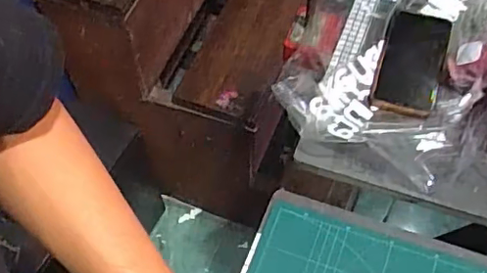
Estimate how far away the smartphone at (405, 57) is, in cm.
71.4
